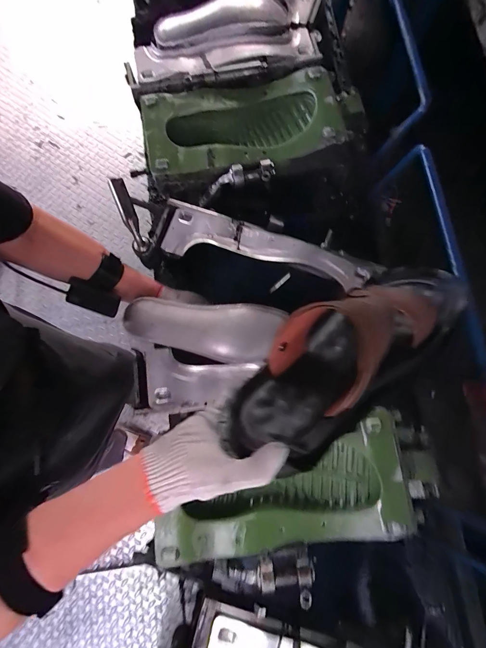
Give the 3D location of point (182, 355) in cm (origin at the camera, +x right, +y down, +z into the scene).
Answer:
(-9.2, 4.7, 45.8)

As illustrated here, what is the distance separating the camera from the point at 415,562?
20.67 inches

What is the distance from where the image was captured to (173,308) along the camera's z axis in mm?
466

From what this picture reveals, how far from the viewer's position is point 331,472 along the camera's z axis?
1.486 feet

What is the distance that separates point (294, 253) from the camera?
1.573 feet

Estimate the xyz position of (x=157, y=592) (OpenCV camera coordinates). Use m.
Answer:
(-0.302, 0.943, 1.059)

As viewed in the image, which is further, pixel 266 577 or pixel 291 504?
pixel 291 504

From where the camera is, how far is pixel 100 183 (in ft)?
4.350

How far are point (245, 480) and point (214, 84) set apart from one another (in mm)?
641

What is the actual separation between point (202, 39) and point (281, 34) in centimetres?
14.8

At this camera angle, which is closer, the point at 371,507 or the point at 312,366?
the point at 312,366

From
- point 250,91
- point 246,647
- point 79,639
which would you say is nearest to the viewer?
point 246,647

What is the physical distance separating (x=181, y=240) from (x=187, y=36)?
15.78 inches

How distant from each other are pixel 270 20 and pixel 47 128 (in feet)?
4.272

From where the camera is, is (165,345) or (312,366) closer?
(312,366)

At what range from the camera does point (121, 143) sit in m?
1.365

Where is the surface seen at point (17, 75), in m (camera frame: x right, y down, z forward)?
(-1.086, -1.192, 1.449)

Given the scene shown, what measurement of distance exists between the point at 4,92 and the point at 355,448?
207.2 cm

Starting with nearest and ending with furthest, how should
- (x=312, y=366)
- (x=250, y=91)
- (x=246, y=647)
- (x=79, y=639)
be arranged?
(x=312, y=366) → (x=246, y=647) → (x=250, y=91) → (x=79, y=639)

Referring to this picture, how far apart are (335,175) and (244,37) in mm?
304

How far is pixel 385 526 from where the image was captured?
412 mm

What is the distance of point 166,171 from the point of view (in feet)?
1.669

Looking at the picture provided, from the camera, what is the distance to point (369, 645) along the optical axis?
0.410 meters
